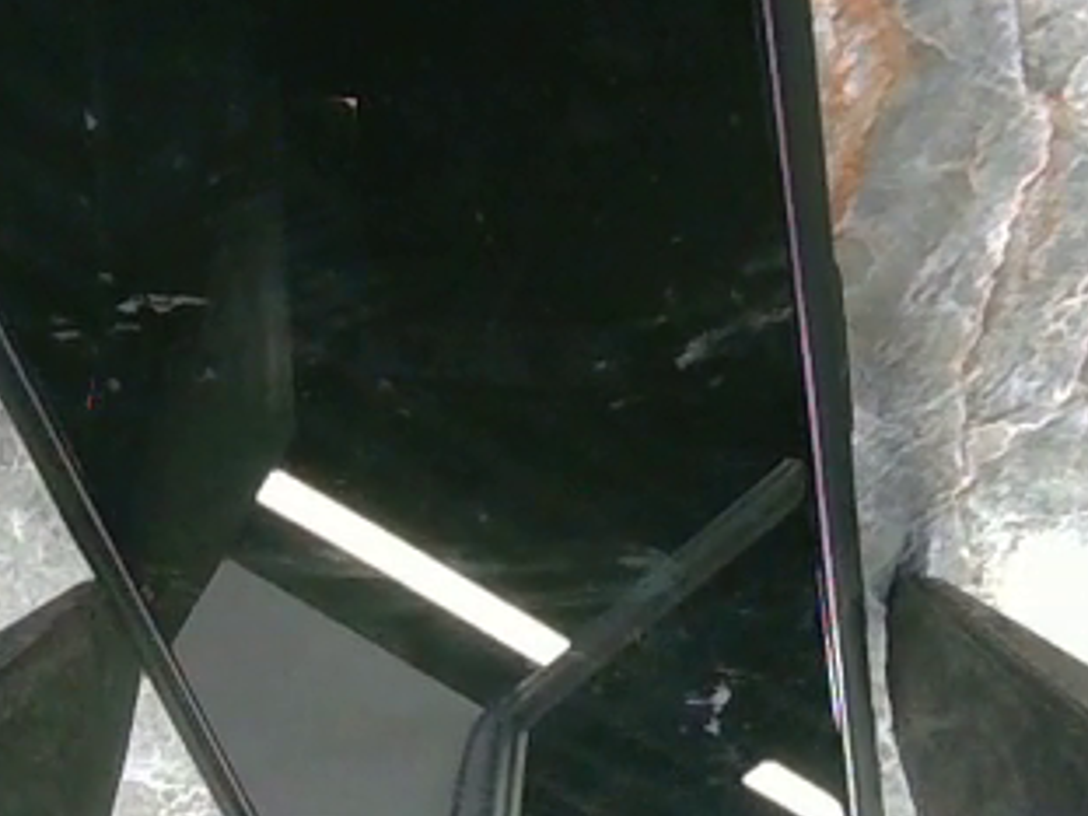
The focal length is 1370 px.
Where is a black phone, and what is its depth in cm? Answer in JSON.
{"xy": [337, 92], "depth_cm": 11.1}
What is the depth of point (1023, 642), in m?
0.12
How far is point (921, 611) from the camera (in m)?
0.14
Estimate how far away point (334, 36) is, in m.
0.11
